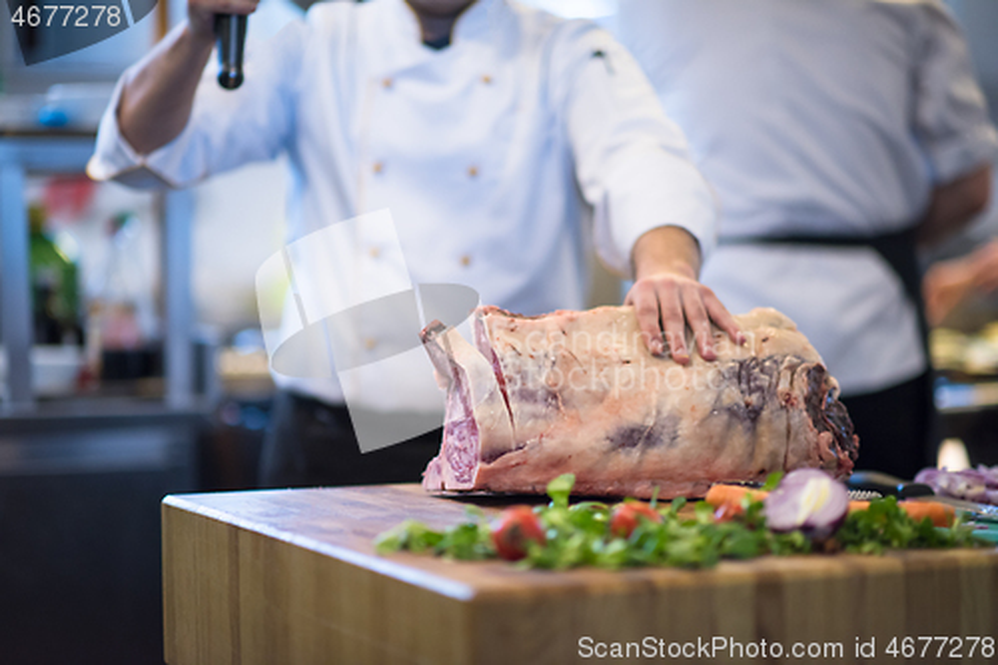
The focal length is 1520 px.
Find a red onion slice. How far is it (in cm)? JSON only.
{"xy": [807, 504], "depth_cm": 147.9}
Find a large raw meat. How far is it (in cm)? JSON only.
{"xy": [629, 408], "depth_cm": 182.1}
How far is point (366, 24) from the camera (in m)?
2.410
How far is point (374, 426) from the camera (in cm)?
228.2
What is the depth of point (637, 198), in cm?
211.6
